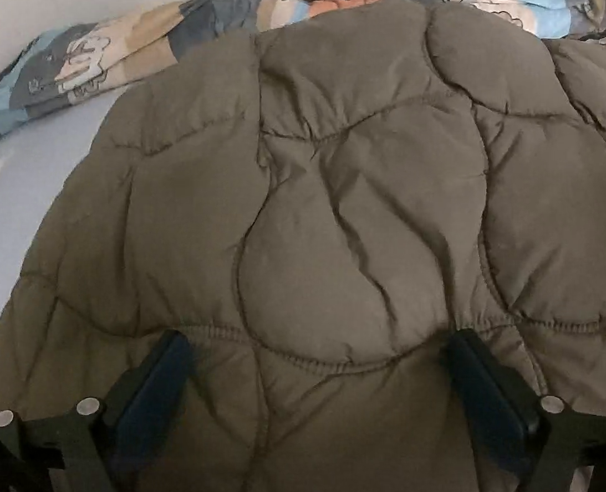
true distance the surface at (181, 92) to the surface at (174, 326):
13.4 centimeters
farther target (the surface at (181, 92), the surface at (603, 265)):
the surface at (181, 92)
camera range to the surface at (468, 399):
7.5 centimeters
